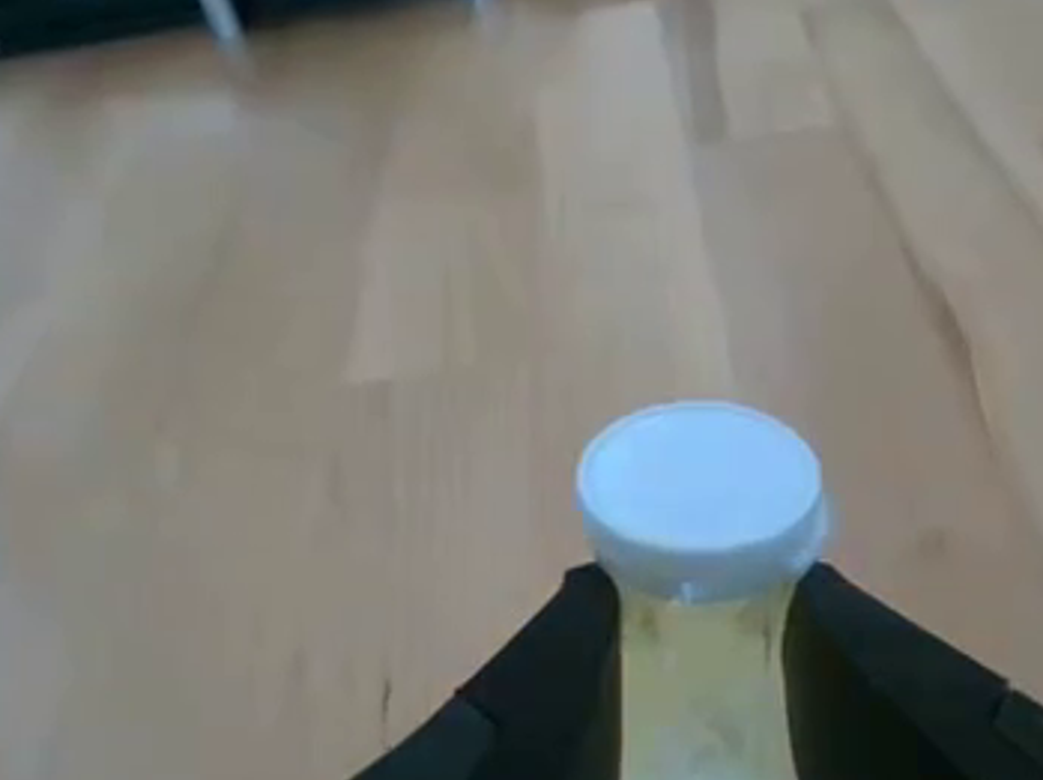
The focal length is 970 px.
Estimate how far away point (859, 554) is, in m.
0.18
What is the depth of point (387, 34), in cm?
38.0
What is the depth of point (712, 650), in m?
0.11
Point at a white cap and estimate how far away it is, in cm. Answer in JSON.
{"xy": [700, 476], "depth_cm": 10.7}
